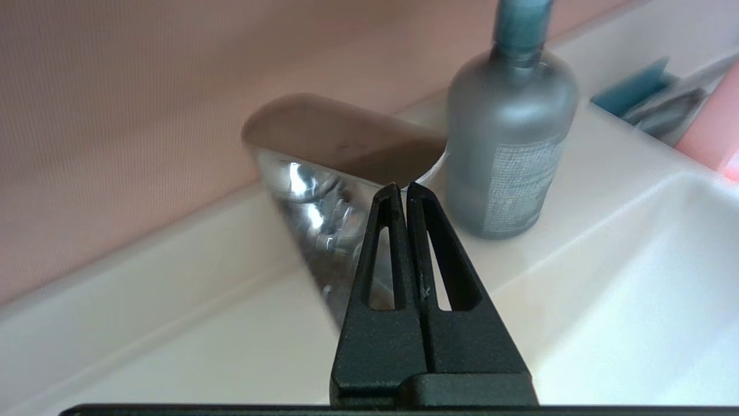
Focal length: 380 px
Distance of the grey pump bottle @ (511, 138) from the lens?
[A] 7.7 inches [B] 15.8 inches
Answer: A
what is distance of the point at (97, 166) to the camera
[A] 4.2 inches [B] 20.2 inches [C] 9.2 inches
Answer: C
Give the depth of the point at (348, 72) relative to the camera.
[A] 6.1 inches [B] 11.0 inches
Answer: B
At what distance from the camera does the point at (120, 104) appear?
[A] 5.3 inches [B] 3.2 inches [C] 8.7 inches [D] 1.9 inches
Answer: C
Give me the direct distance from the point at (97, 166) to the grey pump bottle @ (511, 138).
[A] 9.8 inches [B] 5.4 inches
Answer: A
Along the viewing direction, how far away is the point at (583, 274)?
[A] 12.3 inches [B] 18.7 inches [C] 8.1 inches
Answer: A
